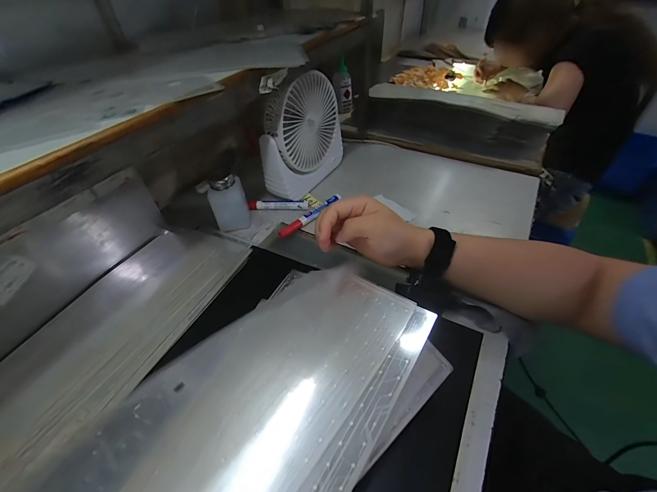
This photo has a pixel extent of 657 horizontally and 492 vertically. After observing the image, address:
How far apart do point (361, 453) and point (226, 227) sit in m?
0.394

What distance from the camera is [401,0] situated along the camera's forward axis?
1139 mm

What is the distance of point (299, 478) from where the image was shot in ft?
0.804

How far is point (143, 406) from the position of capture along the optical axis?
23.9 cm

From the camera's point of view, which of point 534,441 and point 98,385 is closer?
point 98,385

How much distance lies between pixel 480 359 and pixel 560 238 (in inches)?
41.15

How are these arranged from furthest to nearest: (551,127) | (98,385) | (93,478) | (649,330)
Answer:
1. (551,127)
2. (98,385)
3. (649,330)
4. (93,478)

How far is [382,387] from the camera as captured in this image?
294 mm

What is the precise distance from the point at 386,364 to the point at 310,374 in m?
0.079

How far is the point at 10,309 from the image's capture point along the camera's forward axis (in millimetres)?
356

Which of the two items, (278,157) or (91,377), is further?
(278,157)

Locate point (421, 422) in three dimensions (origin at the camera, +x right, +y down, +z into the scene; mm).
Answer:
(103, 198, 332)

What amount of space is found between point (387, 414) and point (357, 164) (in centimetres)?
52.3

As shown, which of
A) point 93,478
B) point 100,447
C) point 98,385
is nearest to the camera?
point 93,478

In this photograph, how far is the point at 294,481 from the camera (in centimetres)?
24.3

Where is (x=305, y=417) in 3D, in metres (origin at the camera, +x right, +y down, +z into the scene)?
(-0.022, 0.159, 0.275)

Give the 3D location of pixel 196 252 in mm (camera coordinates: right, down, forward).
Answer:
(-206, 10, 465)

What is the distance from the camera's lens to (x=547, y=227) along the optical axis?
3.591ft

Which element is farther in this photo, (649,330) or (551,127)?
(551,127)

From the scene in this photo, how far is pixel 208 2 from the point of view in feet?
1.843

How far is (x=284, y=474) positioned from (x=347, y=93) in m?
0.878

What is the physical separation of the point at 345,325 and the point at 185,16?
2.006 feet

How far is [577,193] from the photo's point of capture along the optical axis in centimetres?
101.9
